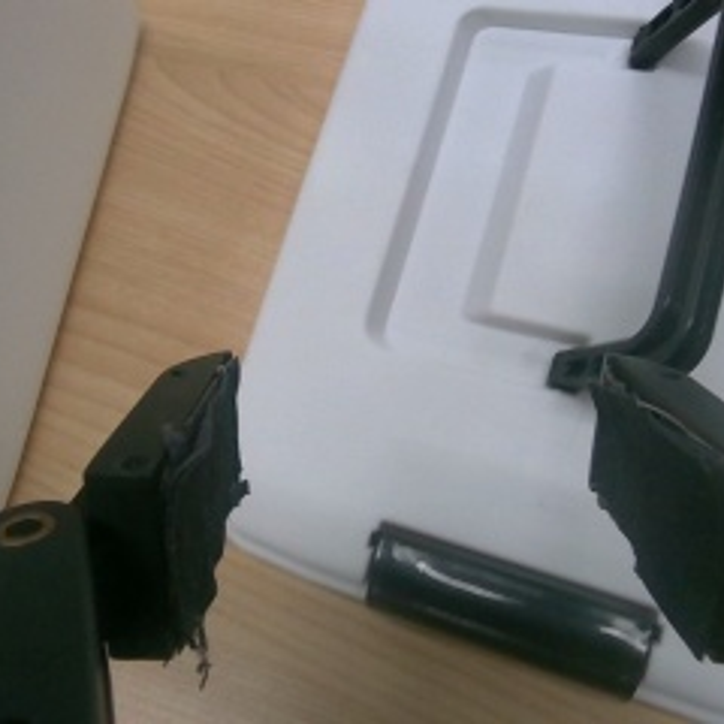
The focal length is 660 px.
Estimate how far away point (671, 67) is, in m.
0.183
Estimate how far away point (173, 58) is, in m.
0.257
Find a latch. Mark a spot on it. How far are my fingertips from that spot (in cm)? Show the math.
Where the fingertips would meet: pixel (412, 412), depth ≈ 11.2 cm
Latch: pixel (508, 601), depth ≈ 15.8 cm
Ahead = object depth - fingertip depth = 15.8 - 11.2 = 4.6 cm
Right of the fingertips ≈ 2.7 cm
Down from the fingertips ≈ 4.9 cm
Distance = √(ahead² + right² + down²) = √(4.6² + 2.7² + 4.9²) = 7.2 cm
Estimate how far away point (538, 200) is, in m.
0.183
